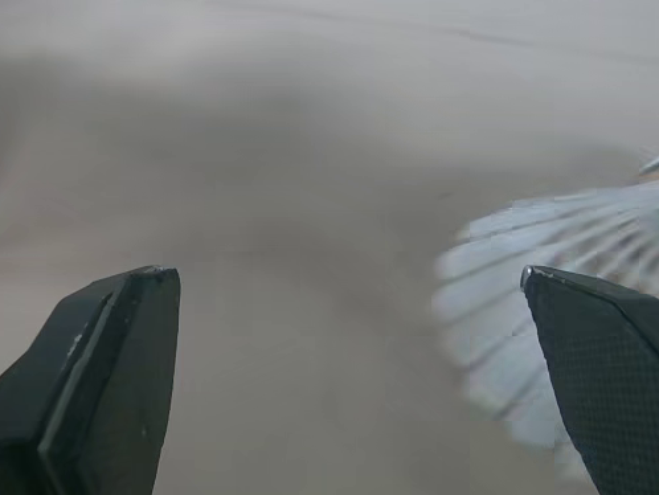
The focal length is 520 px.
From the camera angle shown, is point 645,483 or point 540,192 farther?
point 540,192

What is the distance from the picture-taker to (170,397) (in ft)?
0.282

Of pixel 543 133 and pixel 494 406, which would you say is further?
pixel 543 133

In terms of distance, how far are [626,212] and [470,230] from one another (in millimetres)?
42

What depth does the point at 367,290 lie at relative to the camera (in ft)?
0.441

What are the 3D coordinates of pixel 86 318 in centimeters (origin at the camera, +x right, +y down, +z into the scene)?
(-3.2, 0.9, 6.7)

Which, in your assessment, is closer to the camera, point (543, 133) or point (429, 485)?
point (429, 485)

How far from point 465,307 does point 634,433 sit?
2.31 inches

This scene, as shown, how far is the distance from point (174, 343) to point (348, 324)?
0.049m

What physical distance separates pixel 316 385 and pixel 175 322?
0.039 metres

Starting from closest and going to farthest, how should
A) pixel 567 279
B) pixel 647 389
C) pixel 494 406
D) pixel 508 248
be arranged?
pixel 647 389, pixel 567 279, pixel 494 406, pixel 508 248

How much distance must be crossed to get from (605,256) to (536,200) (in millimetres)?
23

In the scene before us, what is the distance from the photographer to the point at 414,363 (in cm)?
12.2

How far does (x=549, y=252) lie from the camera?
13.8cm

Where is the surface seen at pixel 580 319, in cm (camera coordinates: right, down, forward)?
(4.0, 1.2, 8.5)

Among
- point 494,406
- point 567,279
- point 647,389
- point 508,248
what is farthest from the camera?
point 508,248

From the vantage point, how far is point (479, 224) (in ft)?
0.469

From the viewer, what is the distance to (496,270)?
0.135 m

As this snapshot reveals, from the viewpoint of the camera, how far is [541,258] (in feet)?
0.449

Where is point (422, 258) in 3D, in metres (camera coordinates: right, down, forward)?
(0.025, 0.003, 0.139)

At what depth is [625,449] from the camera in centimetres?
7.4

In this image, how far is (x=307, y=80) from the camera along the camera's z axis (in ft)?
0.619
